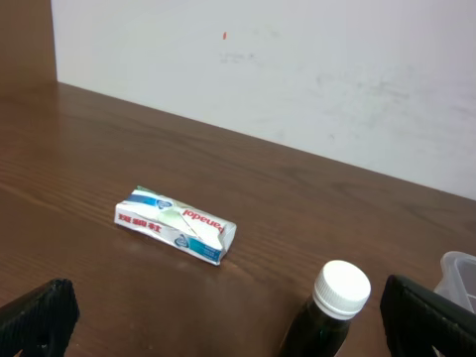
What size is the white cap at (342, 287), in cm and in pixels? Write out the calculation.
Actual size: about 3.4 cm
Endpoints: (327, 313), (355, 265)
Size in pixels = sqrt((355 - 327)^2 + (313 - 265)^2) = 56 px
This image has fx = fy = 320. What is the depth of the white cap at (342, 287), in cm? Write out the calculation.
Depth = focal length * actual size / size in pixels = 320 * 3.4 / 56 = 19.4 cm
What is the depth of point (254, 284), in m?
0.318
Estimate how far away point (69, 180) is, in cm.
40.7
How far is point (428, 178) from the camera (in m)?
0.560
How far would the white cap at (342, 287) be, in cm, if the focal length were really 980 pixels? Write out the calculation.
Depth = focal length * actual size / size in pixels = 980 * 3.4 / 56 = 59.5 cm
